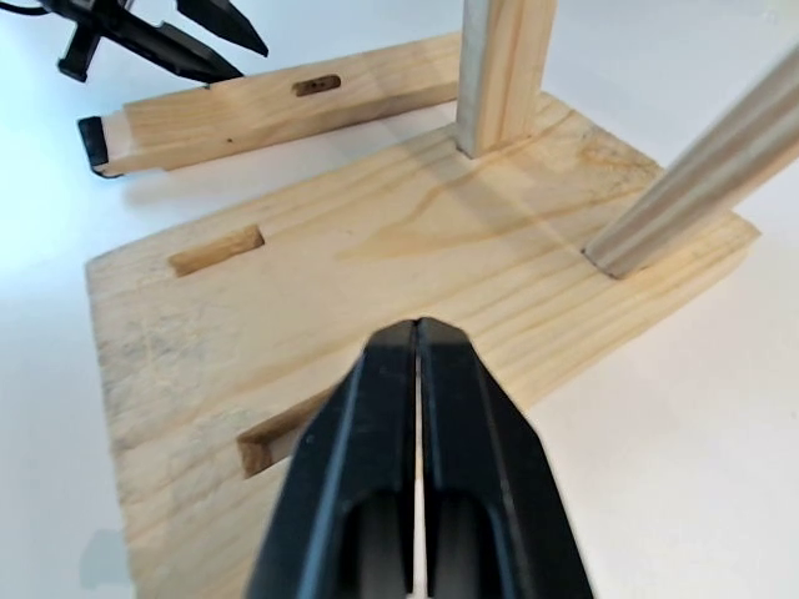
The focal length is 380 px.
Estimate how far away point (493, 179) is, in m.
0.172
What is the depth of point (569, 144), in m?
0.183
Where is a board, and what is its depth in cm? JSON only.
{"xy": [217, 348], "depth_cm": 12.9}
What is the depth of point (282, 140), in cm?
22.9
